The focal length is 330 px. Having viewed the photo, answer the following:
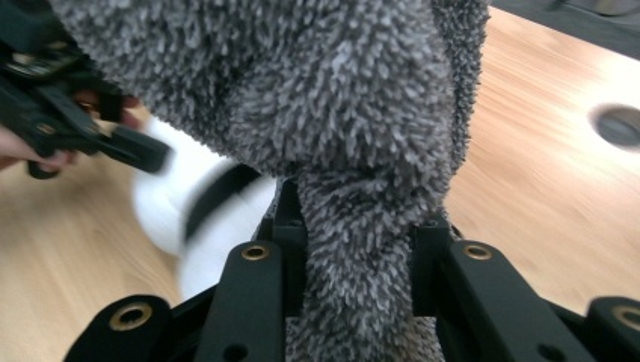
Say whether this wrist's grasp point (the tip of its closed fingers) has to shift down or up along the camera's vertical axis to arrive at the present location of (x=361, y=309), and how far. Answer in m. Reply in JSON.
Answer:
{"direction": "down", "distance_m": 0.023}

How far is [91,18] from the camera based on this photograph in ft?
0.200

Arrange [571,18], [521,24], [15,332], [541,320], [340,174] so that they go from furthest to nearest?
[571,18] > [521,24] > [15,332] > [340,174] > [541,320]

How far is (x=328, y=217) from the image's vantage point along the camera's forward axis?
7.5 centimetres

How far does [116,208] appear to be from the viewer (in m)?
0.308

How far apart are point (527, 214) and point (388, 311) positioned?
0.780 feet

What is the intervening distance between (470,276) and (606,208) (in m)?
0.271

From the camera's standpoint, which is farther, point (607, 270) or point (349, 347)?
point (607, 270)

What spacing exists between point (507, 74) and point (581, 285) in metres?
0.207

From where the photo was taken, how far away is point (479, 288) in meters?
0.061

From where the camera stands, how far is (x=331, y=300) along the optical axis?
7.5cm

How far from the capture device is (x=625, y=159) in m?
0.271

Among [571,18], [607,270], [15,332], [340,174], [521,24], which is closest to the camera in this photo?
[340,174]

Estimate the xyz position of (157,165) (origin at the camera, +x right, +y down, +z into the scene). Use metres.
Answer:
(-0.104, -0.010, 0.211)

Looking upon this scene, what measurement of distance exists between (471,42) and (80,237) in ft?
1.136

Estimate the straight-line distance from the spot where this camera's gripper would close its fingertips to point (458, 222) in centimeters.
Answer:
18.3

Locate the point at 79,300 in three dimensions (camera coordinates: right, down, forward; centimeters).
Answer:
(-19.8, 9.9, 26.9)

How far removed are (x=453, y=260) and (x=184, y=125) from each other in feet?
0.214

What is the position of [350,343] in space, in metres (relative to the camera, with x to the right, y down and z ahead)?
(0.007, 0.037, 0.075)

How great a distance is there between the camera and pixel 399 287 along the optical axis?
0.243ft

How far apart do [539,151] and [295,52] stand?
0.295 metres

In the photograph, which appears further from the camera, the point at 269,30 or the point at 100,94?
the point at 100,94

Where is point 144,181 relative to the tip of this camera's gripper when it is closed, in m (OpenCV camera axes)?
(-0.126, -0.006, 0.106)

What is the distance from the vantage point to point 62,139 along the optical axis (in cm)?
18.7

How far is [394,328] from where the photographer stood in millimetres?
74

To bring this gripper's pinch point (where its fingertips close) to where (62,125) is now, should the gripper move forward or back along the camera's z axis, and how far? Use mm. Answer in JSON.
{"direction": "forward", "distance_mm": 78}

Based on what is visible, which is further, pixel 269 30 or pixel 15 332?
pixel 15 332
